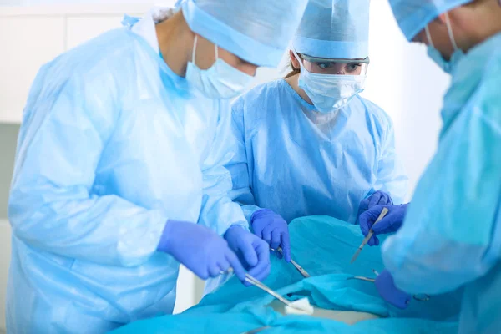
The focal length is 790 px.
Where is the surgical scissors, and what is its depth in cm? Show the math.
Position in the image: (372, 280)
Edge pixels: (348, 277), (429, 299)
Size in the image = √((429 − 348)² + (299 − 277)²) = 84 px
Actual size ≈ 15.6 cm
Distance = focal length × actual size ÷ size in the image = 790 × 15.6 ÷ 84 = 146.7 cm
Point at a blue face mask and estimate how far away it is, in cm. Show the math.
Position in the image: (217, 78)
Edge pixels: (187, 68), (246, 87)
Size in the image = √((246 − 187)² + (87 − 68)²) = 62 px
Actual size ≈ 11.7 cm
Distance = focal length × actual size ÷ size in the image = 790 × 11.7 ÷ 62 = 149.1 cm
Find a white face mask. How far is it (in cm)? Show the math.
Position in the image: (330, 88)
Edge pixels: (299, 83), (362, 91)
Size in the image = √((362 − 299)² + (91 − 83)²) = 64 px
Actual size ≈ 14.9 cm
Distance = focal length × actual size ÷ size in the image = 790 × 14.9 ÷ 64 = 183.9 cm
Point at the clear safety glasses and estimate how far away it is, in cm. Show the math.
Position in the image: (336, 66)
Edge pixels: (303, 63), (367, 68)
Size in the image = √((367 − 303)² + (68 − 63)²) = 64 px
Actual size ≈ 15.1 cm
Distance = focal length × actual size ÷ size in the image = 790 × 15.1 ÷ 64 = 186.4 cm
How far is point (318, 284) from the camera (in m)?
1.522
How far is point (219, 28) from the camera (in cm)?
143.7
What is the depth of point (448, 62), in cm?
132.5
